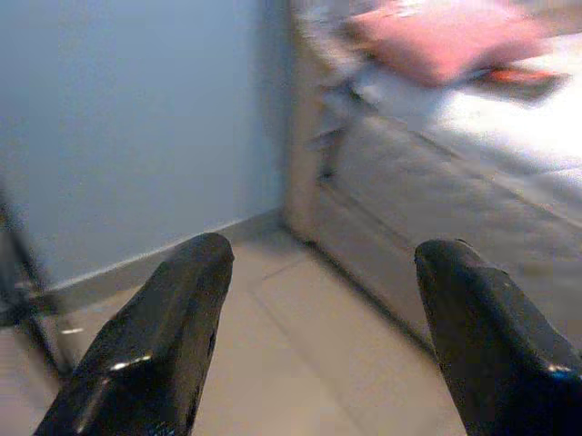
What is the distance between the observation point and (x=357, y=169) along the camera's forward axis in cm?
92.9

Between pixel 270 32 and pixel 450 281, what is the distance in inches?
36.68

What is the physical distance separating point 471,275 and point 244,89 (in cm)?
92.1

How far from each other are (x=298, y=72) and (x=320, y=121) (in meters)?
0.141

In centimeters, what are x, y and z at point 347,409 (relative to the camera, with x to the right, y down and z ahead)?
(11.9, 42.7, 82.0)

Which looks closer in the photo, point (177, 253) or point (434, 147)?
point (177, 253)

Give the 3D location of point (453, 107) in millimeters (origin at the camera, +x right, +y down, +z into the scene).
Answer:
(319, -222, 741)

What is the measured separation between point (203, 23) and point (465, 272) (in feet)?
2.889

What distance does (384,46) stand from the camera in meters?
0.795

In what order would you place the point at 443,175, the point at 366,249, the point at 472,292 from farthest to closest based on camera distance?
1. the point at 366,249
2. the point at 443,175
3. the point at 472,292

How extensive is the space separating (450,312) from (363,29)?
2.873ft

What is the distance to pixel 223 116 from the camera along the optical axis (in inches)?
36.42

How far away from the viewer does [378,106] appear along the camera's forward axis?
83.7 cm

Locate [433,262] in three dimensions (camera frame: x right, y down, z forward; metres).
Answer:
(0.034, 0.011, 0.091)

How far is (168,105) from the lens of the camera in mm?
838

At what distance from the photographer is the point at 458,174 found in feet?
2.331

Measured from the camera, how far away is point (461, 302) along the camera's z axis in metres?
0.075

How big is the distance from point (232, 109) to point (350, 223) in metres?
0.429

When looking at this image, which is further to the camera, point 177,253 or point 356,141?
point 356,141

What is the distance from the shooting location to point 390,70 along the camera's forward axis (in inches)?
32.76

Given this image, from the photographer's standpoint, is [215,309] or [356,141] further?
[356,141]

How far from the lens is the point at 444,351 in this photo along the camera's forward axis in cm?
8.4

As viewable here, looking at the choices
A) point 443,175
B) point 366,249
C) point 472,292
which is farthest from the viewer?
point 366,249
